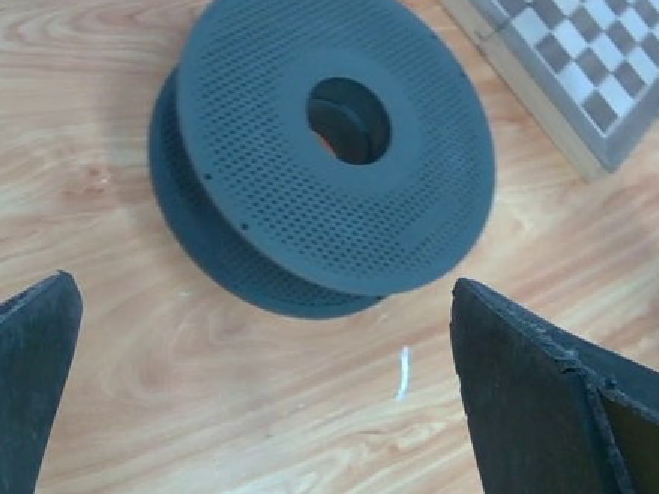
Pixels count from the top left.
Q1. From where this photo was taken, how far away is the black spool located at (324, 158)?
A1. 34.5 cm

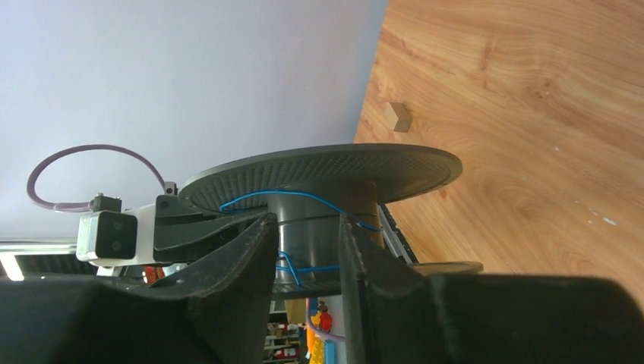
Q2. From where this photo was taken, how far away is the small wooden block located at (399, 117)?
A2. 50.7 cm

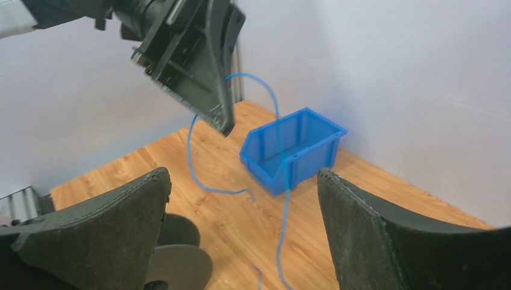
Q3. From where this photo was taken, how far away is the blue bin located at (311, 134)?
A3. 77.1 cm

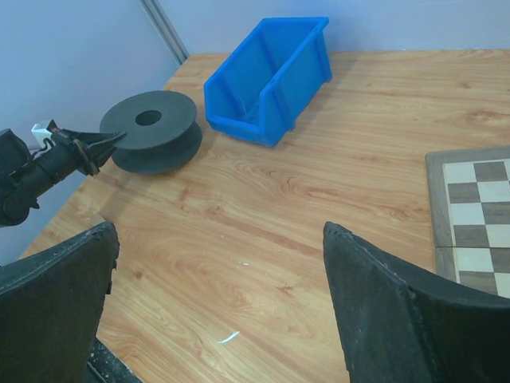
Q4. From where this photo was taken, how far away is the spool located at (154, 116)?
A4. 72.6 cm

